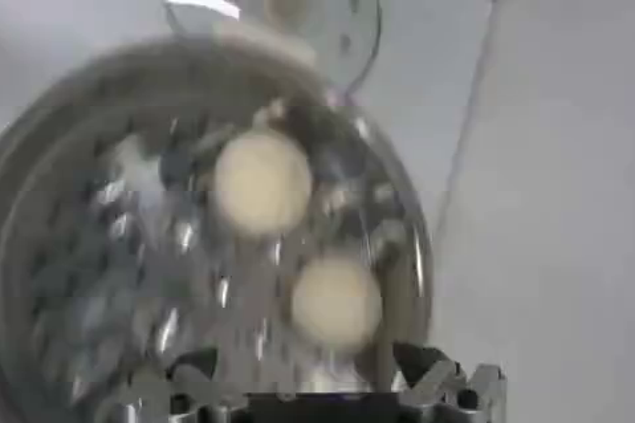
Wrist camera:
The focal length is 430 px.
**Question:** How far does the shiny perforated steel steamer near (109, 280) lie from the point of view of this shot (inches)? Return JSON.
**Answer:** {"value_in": 12}

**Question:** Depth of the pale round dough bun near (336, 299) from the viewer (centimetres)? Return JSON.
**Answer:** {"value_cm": 32}

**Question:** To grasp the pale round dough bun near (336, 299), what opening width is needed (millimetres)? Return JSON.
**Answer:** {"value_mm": 68}

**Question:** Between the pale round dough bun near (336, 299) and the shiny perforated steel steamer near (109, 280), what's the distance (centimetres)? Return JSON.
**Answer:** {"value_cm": 16}

